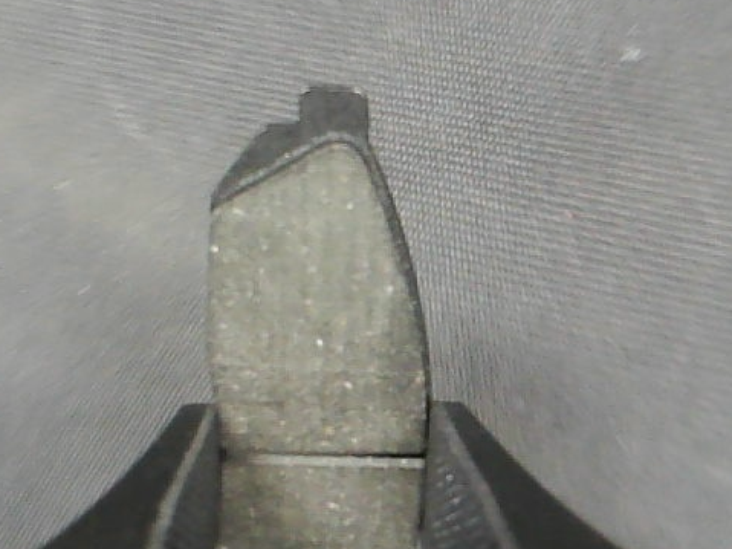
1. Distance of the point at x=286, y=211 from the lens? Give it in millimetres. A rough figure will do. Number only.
115
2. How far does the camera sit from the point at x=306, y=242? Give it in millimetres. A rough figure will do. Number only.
116
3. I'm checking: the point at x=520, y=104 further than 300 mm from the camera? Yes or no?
no
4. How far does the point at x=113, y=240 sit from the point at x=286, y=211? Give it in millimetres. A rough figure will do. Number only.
137
